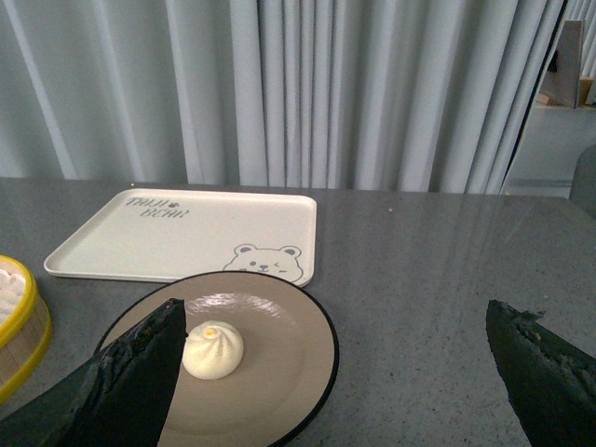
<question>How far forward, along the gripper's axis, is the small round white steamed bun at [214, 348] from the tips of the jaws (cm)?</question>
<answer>About 15.8 centimeters.</answer>
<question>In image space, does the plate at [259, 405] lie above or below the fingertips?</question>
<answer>The plate at [259, 405] appears below the fingertips in the camera image.</answer>
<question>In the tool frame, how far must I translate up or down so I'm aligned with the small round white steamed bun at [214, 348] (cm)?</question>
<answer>It's 19.2 centimeters down in the gripper's frame.</answer>
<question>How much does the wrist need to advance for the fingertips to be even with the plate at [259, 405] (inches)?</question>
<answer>4.9 inches or so.</answer>
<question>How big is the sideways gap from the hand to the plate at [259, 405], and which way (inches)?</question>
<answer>Something like 1.7 inches to the left.</answer>
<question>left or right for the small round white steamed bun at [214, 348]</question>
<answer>Should be left.</answer>
